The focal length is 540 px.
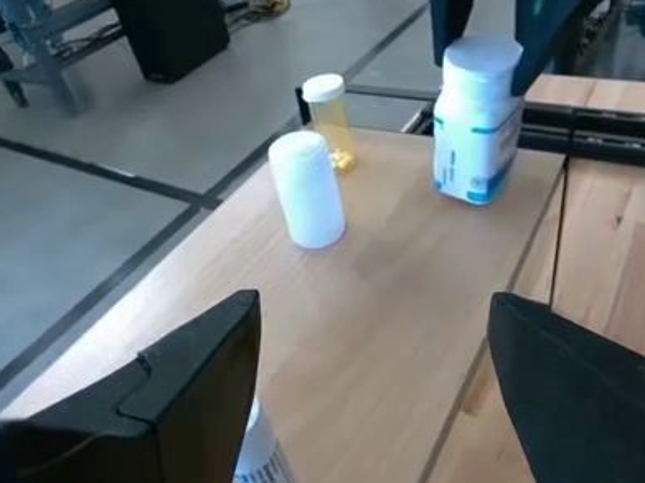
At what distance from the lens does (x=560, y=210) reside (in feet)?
1.644

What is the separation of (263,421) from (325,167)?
0.156 metres

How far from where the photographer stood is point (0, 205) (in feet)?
8.025

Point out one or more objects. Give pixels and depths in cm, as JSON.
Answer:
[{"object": "blue label", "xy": [477, 122], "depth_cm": 26.2}, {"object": "labelled white bottle", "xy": [264, 477], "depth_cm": 16.3}, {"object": "shelf", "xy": [383, 287], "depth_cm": 27.3}, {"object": "yellow bottle", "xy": [327, 119], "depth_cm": 34.2}, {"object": "small white bottle", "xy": [306, 188], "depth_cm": 28.5}]

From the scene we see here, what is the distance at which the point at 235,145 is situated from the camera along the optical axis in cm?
243.8

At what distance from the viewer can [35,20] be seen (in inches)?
111.77

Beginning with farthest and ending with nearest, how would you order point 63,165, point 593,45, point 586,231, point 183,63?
1. point 183,63
2. point 63,165
3. point 593,45
4. point 586,231

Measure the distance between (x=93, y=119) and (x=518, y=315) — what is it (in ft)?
10.555

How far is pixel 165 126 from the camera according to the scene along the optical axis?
107.14 inches

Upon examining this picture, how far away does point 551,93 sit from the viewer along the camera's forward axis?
66.4 centimetres

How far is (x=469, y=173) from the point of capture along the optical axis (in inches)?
11.20

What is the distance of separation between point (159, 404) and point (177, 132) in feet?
8.982

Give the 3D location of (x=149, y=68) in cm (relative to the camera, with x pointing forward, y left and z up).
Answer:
(313.8, 101.9, 102.2)

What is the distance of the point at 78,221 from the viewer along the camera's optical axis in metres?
2.218

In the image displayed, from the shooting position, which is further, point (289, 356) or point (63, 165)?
point (63, 165)

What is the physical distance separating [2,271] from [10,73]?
5.535 ft

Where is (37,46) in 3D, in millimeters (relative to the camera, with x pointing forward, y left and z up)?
(2864, 1535, 1049)

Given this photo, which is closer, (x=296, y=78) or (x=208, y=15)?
(x=296, y=78)
